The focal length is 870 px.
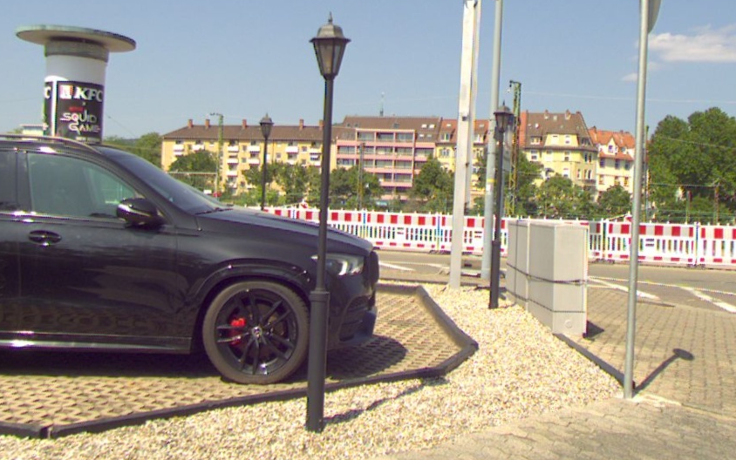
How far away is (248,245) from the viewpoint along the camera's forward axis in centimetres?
624

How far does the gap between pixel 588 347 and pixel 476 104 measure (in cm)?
392

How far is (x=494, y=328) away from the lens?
873cm

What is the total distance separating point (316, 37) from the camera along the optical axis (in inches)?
189

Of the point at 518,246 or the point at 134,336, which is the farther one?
the point at 518,246

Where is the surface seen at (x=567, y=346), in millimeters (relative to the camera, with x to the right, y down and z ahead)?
(1822, 1022, 8007)

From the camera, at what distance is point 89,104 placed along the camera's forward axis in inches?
690

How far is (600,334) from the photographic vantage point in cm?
894

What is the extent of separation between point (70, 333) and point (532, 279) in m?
5.33

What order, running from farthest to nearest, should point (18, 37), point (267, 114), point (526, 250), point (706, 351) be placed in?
point (18, 37) → point (267, 114) → point (526, 250) → point (706, 351)

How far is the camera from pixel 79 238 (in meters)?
6.09

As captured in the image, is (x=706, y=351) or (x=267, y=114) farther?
(x=267, y=114)

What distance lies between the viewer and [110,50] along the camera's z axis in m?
18.6

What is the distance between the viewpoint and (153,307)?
613 cm

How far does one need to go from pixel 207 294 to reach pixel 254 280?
1.41 ft

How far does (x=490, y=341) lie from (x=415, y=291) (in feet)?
11.3

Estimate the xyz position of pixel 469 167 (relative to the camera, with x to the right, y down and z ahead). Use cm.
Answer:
(129, -77, 1107)

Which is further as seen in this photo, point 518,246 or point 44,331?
point 518,246

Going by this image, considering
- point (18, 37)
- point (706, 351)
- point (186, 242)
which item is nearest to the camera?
point (186, 242)

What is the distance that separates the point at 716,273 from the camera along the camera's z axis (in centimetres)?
1931

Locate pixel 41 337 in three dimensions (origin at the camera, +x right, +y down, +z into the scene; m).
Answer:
(-2.34, 0.74, 6.17)

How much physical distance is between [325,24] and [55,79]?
14.0m

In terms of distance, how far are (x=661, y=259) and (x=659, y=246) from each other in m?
1.70
